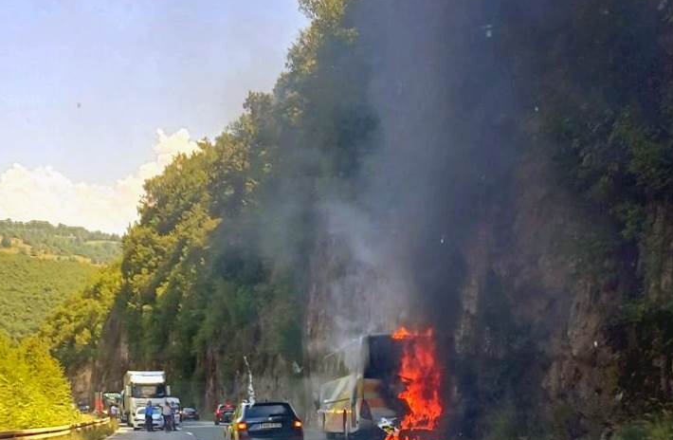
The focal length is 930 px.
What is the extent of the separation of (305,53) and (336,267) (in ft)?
46.6

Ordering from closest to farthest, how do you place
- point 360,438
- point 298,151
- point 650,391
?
point 650,391 → point 360,438 → point 298,151

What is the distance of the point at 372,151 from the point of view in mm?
41993

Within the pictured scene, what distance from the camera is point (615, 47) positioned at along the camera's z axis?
2144 centimetres

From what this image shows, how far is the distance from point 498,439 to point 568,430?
115 inches

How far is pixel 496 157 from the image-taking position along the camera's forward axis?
29.2m

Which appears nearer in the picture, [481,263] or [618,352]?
[618,352]

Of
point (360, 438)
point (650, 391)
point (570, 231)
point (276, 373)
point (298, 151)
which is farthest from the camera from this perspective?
point (276, 373)

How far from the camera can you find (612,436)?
18.4 meters

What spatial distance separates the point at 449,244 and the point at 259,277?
42.8 m

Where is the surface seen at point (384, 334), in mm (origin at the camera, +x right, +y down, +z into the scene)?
(1409, 3360, 27503)

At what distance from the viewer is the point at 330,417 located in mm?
31485

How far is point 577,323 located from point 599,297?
1.04m

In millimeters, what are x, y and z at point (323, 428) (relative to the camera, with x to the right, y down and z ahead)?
(-459, 7483, 33682)

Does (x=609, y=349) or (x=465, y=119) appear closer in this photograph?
(x=609, y=349)

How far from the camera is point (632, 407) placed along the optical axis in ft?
60.5

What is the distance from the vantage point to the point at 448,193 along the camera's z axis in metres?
31.9

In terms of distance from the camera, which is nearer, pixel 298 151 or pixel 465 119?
pixel 465 119

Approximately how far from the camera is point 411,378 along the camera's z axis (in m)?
26.7

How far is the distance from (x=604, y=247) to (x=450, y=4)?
14.5 metres

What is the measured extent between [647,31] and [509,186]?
8240mm

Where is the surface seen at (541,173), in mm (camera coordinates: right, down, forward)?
(5666, -1295, 25722)

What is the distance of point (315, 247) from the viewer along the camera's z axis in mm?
58414
